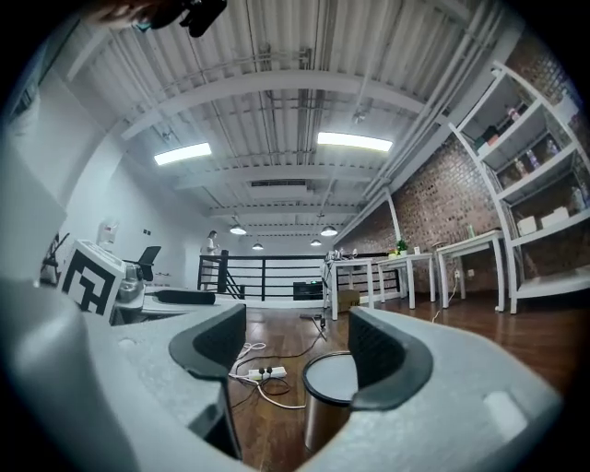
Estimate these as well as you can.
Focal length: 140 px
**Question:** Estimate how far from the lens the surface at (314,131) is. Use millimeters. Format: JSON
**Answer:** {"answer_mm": 2129}

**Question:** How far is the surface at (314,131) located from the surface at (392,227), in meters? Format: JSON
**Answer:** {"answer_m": 2.750}

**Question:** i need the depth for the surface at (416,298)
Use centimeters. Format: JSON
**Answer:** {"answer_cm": 187.5}

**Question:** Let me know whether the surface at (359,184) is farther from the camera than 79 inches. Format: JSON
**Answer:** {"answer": true}

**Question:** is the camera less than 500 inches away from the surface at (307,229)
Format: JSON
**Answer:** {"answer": true}

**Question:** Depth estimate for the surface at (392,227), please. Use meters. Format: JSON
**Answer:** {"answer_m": 3.011}

